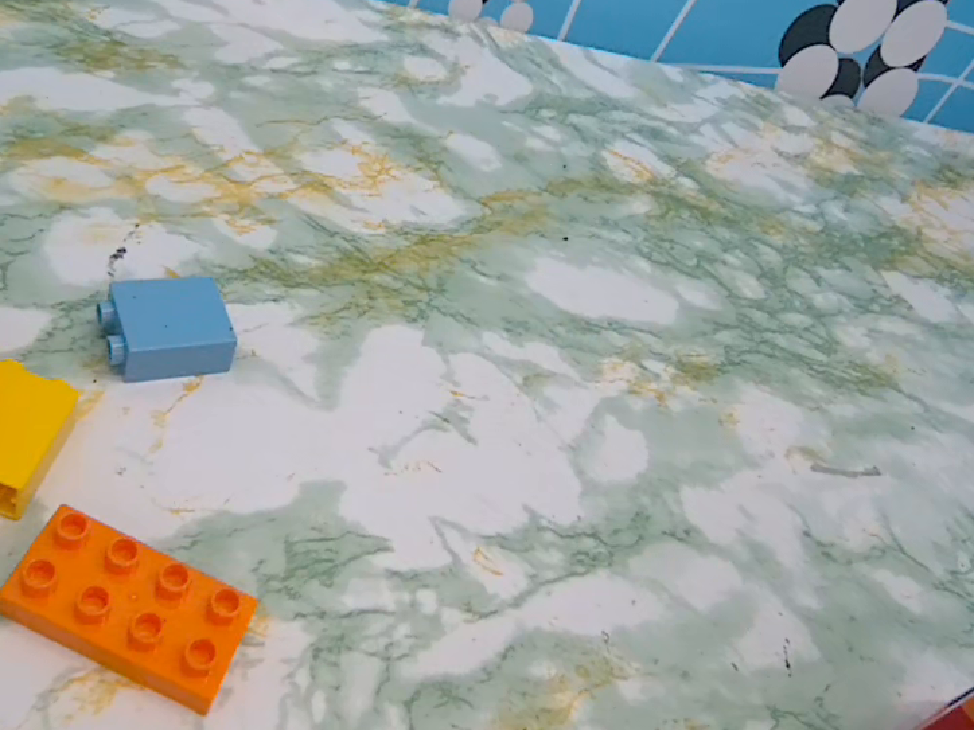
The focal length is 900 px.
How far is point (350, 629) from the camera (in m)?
0.281
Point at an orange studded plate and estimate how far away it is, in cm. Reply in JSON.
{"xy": [127, 606], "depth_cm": 25.3}
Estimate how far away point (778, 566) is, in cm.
36.0
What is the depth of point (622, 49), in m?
0.708
